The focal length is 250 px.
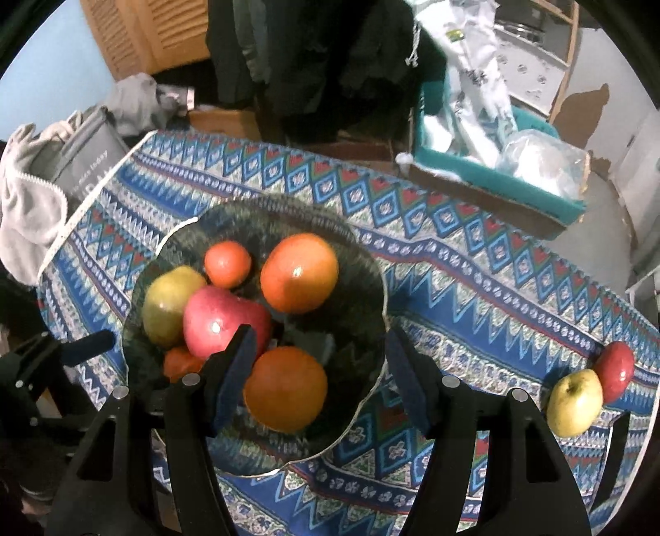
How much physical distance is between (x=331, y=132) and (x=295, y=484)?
31.17 inches

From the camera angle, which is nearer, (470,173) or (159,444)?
(159,444)

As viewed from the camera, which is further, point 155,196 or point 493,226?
point 155,196

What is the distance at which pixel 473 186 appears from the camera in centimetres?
33.5

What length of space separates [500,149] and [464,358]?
0.374 metres

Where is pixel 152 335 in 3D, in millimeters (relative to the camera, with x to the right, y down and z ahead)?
(-146, 60, 182)

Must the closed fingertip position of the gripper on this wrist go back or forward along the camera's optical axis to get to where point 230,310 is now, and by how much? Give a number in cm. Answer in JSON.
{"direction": "forward", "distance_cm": 4.2}

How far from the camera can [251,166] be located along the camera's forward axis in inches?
12.02

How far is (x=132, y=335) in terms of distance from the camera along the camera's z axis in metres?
0.192

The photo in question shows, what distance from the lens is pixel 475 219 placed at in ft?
0.717

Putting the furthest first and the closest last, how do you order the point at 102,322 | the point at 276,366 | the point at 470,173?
the point at 470,173 > the point at 102,322 > the point at 276,366

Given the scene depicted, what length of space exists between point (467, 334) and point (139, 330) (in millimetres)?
304

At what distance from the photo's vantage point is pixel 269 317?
0.191m

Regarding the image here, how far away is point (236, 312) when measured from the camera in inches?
6.79

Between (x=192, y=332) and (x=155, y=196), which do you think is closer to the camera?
(x=192, y=332)

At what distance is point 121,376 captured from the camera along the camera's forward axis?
0.661 ft

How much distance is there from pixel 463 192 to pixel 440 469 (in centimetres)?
41.4

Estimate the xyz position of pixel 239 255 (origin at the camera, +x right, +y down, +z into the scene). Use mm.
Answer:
(-73, -11, 228)

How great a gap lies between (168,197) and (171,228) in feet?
0.202

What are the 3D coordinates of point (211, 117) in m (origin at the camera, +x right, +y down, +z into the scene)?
(-0.366, -0.508, 0.703)

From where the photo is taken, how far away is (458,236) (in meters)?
0.211

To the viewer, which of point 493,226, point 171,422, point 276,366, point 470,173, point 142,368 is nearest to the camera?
point 171,422

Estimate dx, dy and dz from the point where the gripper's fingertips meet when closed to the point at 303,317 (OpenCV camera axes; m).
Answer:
(-0.015, 0.008, 0.092)

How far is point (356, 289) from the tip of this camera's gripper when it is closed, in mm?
72

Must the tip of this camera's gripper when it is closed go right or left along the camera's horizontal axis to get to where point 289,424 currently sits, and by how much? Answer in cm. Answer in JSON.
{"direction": "left", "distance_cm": 2.0}

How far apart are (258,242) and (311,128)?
1.867 ft

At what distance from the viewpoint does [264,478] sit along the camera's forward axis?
154 millimetres
